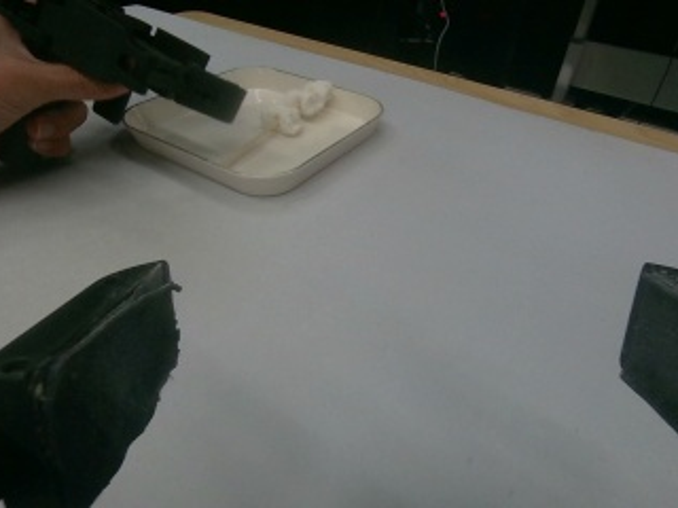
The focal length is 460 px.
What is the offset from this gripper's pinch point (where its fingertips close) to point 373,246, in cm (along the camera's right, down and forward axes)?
(0.7, -1.1, 14.0)

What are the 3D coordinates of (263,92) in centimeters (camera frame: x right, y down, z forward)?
(-6.6, -14.3, 40.8)

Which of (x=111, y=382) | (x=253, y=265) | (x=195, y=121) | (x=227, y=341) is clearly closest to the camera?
(x=111, y=382)

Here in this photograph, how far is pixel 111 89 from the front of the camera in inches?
10.64

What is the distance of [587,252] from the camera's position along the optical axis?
0.829 ft

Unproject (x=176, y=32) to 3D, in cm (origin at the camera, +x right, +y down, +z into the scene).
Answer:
(-18.8, -25.8, 53.8)

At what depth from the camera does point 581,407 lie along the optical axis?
0.179 meters

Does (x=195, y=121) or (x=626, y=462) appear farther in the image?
(x=195, y=121)

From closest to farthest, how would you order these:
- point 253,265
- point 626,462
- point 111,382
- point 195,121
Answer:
point 111,382 → point 626,462 → point 253,265 → point 195,121

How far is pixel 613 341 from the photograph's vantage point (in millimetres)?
204

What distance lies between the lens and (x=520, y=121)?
385mm

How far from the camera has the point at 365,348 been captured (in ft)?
0.654

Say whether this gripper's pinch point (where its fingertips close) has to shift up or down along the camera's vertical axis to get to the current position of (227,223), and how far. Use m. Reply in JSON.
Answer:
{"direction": "up", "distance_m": 0.024}

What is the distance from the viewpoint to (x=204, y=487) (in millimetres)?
153

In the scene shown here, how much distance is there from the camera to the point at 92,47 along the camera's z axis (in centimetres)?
24.9

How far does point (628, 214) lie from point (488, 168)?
93 millimetres

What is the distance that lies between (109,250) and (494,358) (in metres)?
0.198

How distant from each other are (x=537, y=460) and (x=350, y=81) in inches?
14.74

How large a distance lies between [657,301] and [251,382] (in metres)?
0.147

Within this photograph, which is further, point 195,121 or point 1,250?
point 195,121

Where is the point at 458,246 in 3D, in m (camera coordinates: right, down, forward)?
(0.067, -0.004, 0.254)

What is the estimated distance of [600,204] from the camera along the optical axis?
0.951 feet

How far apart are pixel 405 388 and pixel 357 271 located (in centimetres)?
7.0

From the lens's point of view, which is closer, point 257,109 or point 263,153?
point 263,153

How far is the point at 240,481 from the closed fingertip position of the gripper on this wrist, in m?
0.094

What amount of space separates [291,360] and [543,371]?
0.106 meters

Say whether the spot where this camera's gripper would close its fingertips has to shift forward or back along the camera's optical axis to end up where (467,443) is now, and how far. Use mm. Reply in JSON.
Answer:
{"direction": "forward", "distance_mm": 55}
